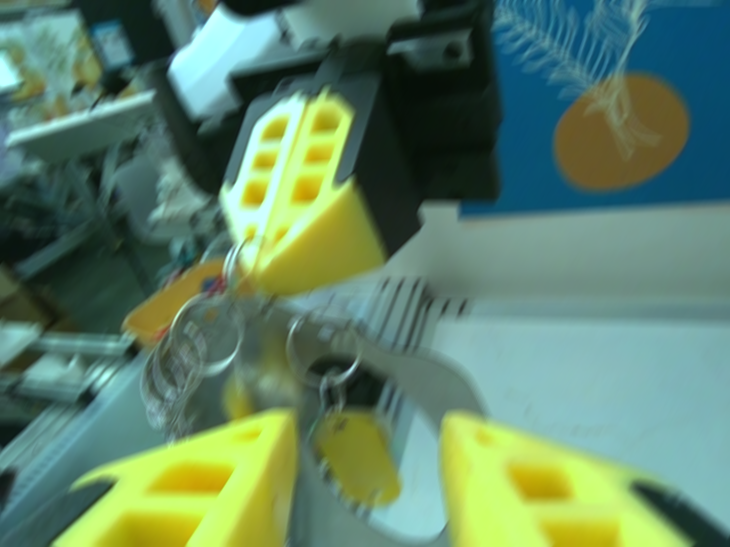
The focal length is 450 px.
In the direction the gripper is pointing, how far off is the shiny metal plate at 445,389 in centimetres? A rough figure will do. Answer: 4 centimetres
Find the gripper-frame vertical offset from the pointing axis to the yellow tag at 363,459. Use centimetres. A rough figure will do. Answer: Down 5 centimetres
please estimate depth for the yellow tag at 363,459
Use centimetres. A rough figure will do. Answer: 15 centimetres
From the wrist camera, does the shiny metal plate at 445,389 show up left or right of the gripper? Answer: Right
